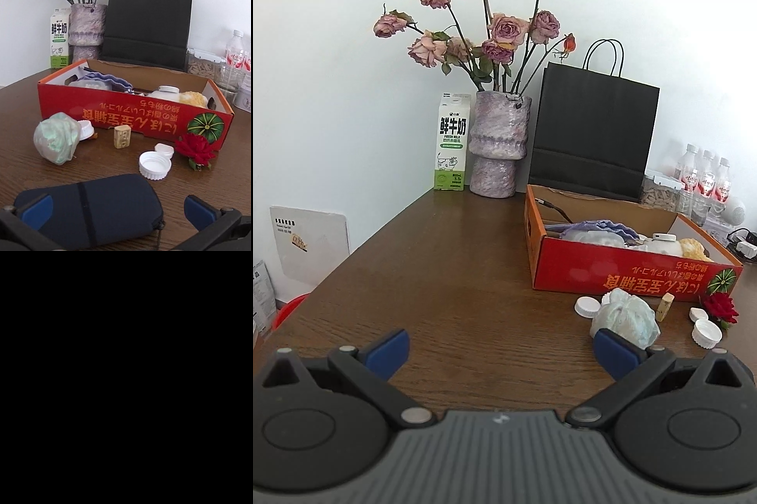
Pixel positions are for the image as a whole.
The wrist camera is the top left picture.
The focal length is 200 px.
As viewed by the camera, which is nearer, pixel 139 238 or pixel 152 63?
pixel 139 238

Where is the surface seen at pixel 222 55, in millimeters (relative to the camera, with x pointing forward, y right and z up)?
(608, 331, 248)

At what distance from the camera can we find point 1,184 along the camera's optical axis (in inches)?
8.28

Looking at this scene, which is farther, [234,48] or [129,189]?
[234,48]

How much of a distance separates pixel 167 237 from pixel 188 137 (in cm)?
15.1

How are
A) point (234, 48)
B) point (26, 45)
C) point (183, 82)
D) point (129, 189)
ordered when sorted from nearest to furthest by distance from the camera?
point (129, 189) → point (183, 82) → point (234, 48) → point (26, 45)

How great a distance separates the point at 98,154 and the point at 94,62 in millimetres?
323

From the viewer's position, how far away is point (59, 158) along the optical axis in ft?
0.800

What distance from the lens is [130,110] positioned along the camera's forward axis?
0.315 metres

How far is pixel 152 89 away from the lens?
0.527 m

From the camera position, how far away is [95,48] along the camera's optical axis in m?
0.651

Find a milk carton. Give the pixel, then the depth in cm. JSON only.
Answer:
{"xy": [59, 39], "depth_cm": 66.9}

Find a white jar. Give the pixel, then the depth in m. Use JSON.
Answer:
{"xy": [166, 93], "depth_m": 0.378}

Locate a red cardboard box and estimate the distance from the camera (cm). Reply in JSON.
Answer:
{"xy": [145, 118], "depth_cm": 31.7}

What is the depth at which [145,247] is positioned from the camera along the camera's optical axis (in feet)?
0.535

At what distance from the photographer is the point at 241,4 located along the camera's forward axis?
0.503 meters

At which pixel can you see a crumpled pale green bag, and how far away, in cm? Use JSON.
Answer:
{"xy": [57, 139], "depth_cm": 23.9}

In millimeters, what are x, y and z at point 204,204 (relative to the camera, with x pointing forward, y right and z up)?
(104, 46, -44)

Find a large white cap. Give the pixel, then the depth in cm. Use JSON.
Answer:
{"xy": [155, 165], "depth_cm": 25.2}

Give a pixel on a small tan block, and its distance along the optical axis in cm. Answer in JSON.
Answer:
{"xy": [122, 137], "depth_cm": 29.3}

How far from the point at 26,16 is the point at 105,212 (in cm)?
95.7

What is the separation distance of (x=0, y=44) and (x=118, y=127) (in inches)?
39.18

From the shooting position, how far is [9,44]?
33.85 inches
